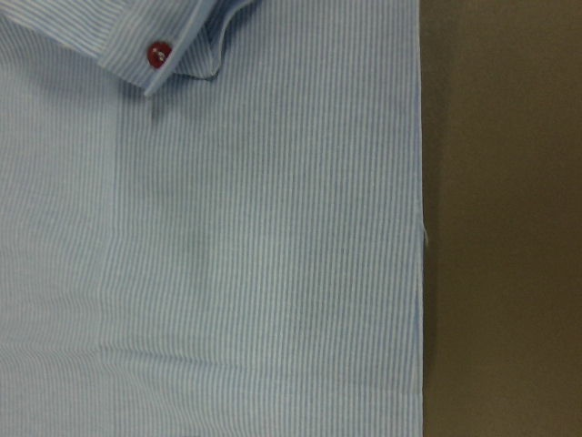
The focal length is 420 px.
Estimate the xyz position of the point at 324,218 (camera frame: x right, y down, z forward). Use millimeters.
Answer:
(15, 0, 201)

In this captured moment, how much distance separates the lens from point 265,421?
0.676ft

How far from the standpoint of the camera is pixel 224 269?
211mm

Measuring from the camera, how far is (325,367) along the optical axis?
0.203 metres

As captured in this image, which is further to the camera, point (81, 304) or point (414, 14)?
point (81, 304)

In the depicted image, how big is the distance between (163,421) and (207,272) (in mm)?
82

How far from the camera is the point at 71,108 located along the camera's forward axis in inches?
8.83

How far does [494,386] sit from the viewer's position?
19.2 centimetres

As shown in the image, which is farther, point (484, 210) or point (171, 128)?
point (171, 128)

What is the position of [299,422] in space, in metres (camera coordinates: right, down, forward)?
(0.004, 0.099, 0.203)

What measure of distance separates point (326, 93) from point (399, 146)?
0.043 m

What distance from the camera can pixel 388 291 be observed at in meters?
0.198

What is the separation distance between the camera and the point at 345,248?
20.1cm

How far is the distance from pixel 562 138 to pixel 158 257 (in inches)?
7.78

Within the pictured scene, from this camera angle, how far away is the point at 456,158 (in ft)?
0.631

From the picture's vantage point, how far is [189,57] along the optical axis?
205mm

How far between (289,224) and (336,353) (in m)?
0.066

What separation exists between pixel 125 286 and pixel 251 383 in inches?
3.14

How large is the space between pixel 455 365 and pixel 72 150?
222 millimetres

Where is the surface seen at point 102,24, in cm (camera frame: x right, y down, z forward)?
(-8.9, -9.1, 19.8)
